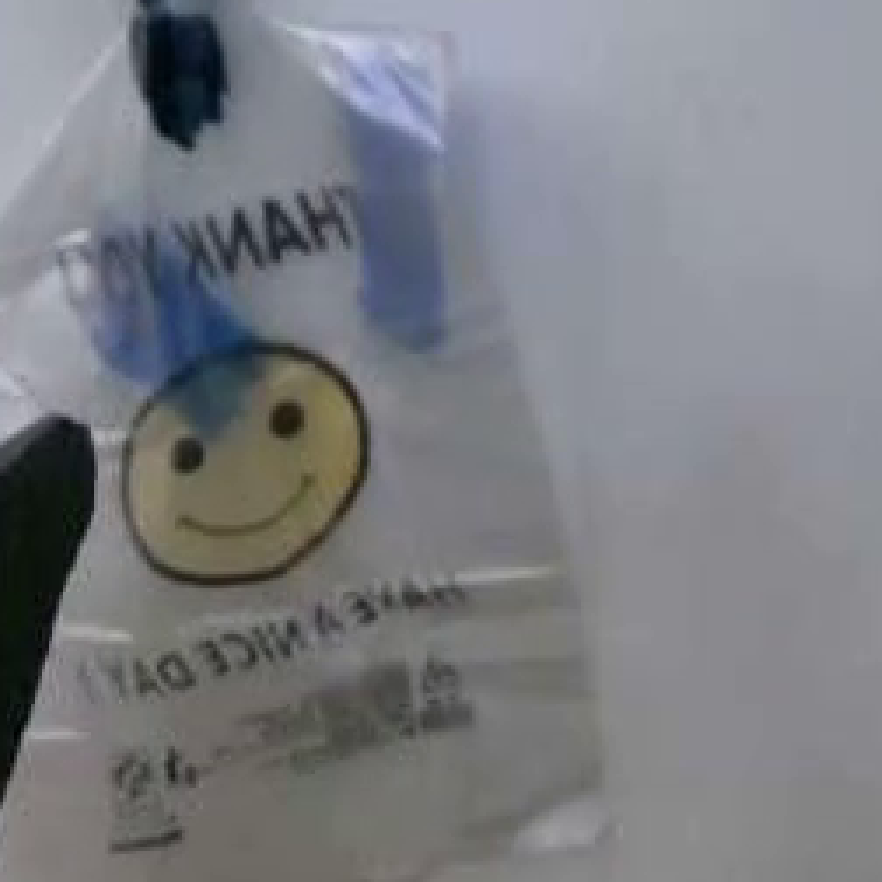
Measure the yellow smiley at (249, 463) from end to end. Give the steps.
Real size ≈ 11.7 cm
Opposite edges: (124, 463), (365, 463)
Apparent size = 365 − 124 = 241 px
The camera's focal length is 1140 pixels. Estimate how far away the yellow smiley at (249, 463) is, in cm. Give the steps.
Distance from the camera = focal length × real size ÷ apparent size = 1140 × 11.7 ÷ 241 = 55.3 cm
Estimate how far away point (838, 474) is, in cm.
54.0
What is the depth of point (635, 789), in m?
0.581
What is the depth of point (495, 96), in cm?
52.7
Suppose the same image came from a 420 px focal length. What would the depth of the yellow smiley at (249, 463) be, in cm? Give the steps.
Distance from the camera = focal length × real size ÷ apparent size = 420 × 11.7 ÷ 241 = 20.4 cm
